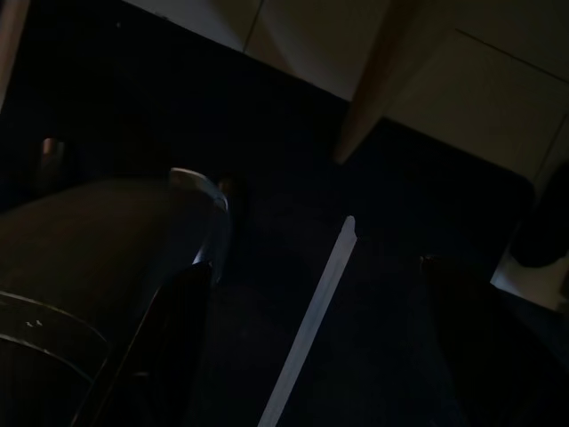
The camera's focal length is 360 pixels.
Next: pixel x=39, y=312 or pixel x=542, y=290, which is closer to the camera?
pixel x=39, y=312
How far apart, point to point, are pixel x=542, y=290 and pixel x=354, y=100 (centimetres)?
around 49.4 cm
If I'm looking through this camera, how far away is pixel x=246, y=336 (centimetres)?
around 58.9 cm
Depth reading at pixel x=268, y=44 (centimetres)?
around 56.1 cm
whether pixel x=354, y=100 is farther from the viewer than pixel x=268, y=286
no
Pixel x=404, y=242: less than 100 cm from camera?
yes
